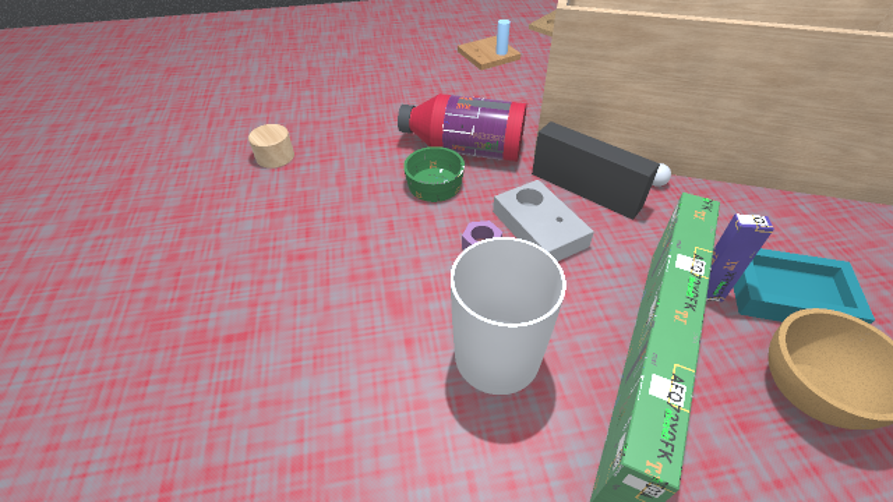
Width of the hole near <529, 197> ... 2.6 centimeters
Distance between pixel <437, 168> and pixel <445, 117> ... 5.4 centimeters
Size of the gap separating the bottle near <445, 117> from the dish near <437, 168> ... 0.6 centimeters
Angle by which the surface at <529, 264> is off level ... 89°
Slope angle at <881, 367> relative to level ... 75°
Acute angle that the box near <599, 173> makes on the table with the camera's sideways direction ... 39°
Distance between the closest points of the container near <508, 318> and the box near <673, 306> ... 5.4 centimeters
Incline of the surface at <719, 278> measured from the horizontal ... 90°
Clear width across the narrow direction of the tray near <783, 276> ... 4.2 centimeters
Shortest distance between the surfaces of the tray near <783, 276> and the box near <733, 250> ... 1.1 centimeters
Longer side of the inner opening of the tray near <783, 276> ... 6.9 centimeters
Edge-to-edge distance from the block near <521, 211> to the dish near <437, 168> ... 4.2 centimeters
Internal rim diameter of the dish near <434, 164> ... 5.5 centimeters
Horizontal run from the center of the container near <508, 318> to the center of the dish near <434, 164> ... 20.9 centimeters
